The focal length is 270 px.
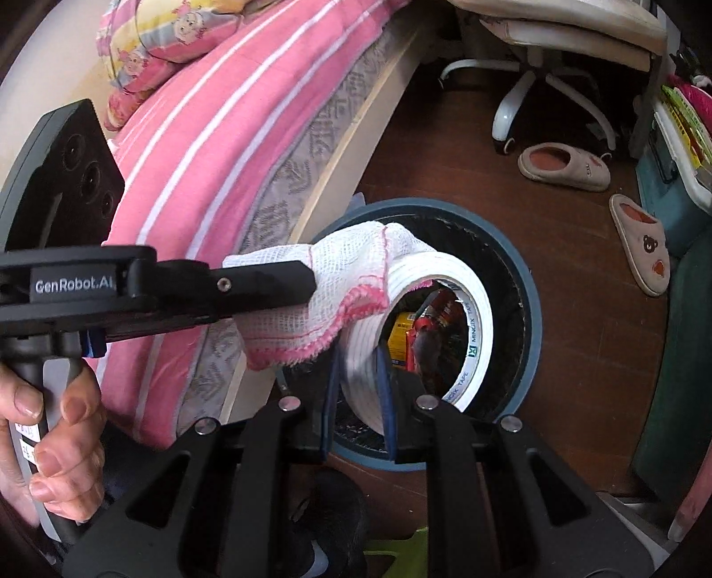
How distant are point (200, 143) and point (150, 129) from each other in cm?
10.4

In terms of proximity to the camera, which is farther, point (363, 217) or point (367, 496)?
point (367, 496)

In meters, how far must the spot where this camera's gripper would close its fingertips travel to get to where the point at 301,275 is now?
0.050

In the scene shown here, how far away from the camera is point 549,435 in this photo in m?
0.373

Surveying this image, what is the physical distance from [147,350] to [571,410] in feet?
2.248

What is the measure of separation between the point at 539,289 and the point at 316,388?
21.31 inches

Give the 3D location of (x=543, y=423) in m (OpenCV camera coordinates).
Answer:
(0.359, 0.266, 0.387)

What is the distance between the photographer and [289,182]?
1.190ft

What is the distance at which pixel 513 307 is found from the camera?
0.244 metres

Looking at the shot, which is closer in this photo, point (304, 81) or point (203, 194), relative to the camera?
point (203, 194)

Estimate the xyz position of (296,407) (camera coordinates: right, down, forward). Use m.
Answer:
(-0.019, 0.037, 0.077)

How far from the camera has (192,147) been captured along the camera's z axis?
0.810 ft

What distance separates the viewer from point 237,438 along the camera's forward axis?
6.9cm

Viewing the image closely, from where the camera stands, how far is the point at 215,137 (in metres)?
0.256

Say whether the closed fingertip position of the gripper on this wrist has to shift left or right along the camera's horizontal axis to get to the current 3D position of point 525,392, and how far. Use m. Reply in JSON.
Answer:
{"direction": "right", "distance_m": 0.142}

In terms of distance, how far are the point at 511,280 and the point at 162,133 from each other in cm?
43.3

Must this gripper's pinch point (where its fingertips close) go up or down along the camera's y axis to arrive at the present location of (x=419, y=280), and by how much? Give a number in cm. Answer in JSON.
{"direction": "up", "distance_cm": 3.9}

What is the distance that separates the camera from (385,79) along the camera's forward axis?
0.461 m

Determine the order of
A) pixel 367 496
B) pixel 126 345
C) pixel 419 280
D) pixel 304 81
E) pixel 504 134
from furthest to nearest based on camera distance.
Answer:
pixel 504 134 → pixel 367 496 → pixel 304 81 → pixel 126 345 → pixel 419 280

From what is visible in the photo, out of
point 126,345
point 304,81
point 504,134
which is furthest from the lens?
point 504,134

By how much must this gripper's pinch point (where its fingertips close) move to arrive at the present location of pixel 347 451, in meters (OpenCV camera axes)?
(-0.010, 0.118, 0.093)

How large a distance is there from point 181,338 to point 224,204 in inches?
6.33

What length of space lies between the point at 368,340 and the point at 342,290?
25 mm

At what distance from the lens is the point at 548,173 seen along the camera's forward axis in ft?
1.614

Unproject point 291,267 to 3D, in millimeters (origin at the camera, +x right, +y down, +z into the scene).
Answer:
(-28, -8, 115)

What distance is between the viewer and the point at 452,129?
66.3 centimetres

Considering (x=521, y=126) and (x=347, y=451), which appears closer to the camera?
(x=347, y=451)
